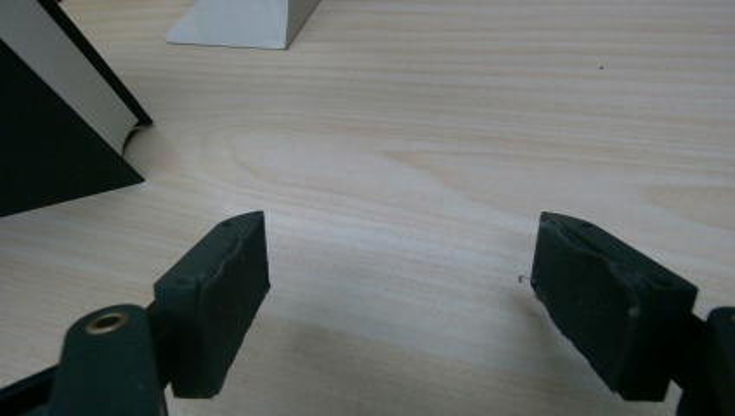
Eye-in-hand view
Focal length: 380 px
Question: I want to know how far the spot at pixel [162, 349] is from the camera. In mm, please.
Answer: ~59 millimetres

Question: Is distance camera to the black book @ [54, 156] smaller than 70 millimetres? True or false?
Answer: false

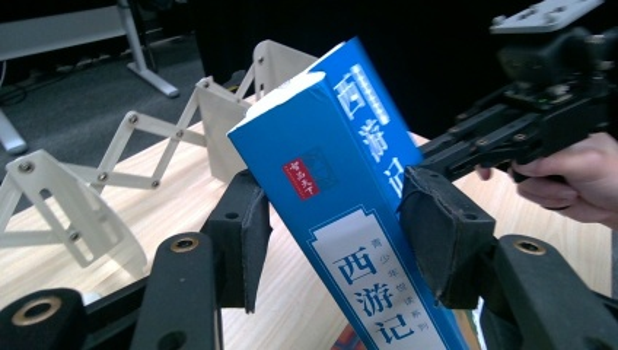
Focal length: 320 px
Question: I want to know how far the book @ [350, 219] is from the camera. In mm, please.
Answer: ~96 millimetres

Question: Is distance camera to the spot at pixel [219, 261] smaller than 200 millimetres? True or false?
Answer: true

